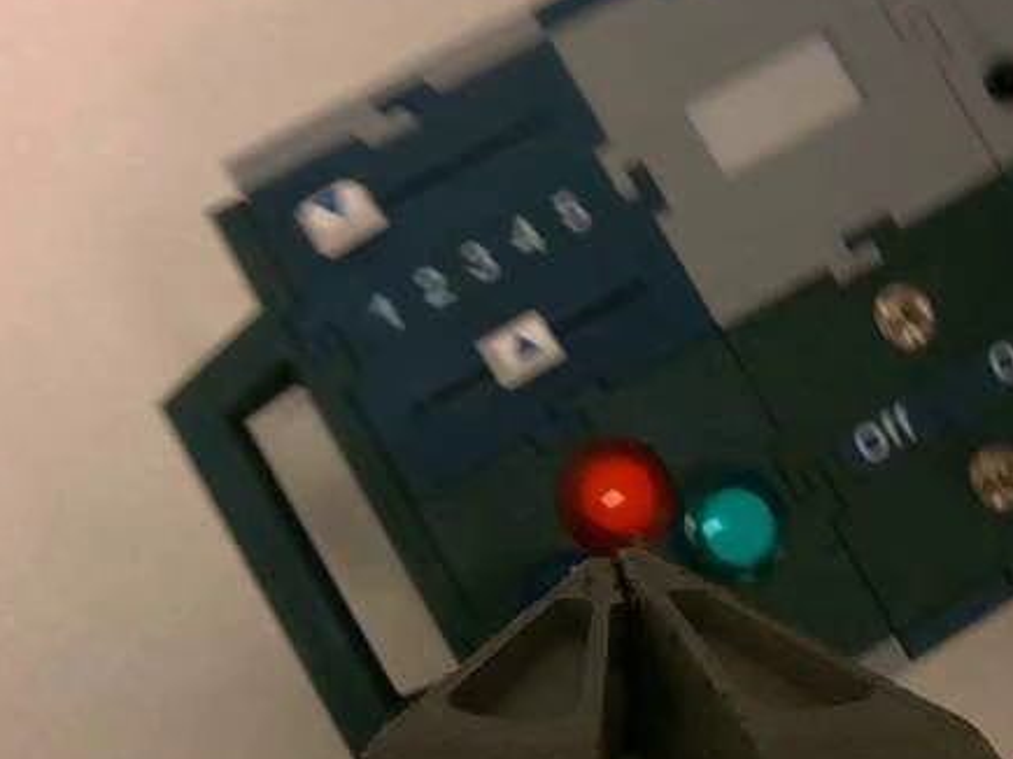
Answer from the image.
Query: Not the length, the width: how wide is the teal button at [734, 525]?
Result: 0.026 m, roughly.
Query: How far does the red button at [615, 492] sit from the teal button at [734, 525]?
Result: Around 0.034 m, point to point.
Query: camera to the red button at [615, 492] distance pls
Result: 0.273 m or so.
